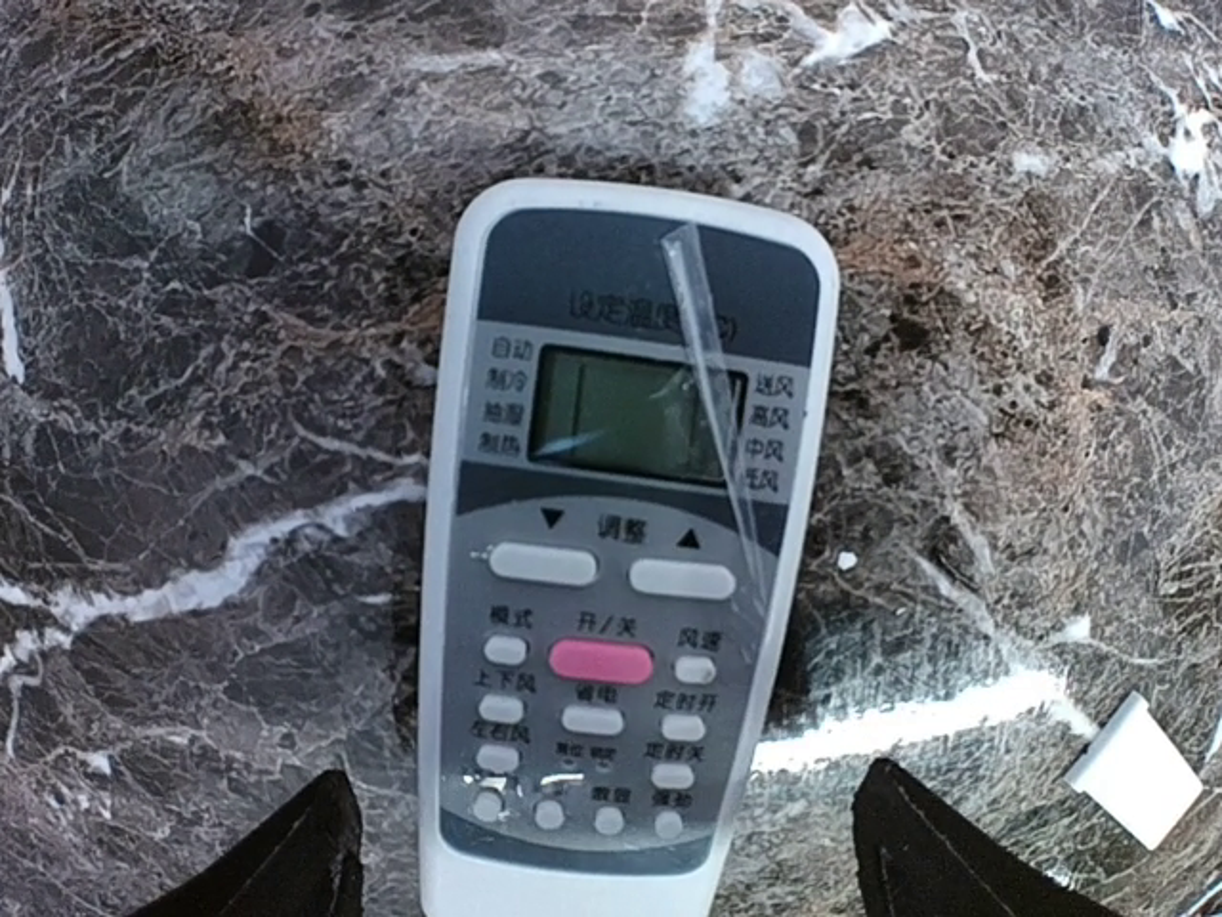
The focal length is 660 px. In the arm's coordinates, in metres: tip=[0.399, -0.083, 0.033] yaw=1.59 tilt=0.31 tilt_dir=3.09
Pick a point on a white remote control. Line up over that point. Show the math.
White remote control: pixel (600, 644)
Where the gripper would land: (610, 804)
Gap right in the image ≈ 0.000 m
Gap up in the image ≈ 0.029 m
Image right, in the arm's axes = (cos(yaw), sin(yaw)) = (cos(1.59), sin(1.59)) = (-0.019, 1.000)
Image up, in the arm's axes = (-sin(yaw), cos(yaw)) = (-1.000, -0.019)
Move = gap right × image right + gap up × image up = 0.000 × (-0.019, 1.000) + 0.029 × (-1.000, -0.019) = (-0.029, -0.001) m
Target = tip + move = (0.399, -0.083) + (-0.029, -0.001) = (0.370, -0.084) m
Distance to move = √((-0.029)² + (-0.001)²) = 0.029 m
Lined up already (within 0.02 m)? 0.029 ≥ 0.02, so no
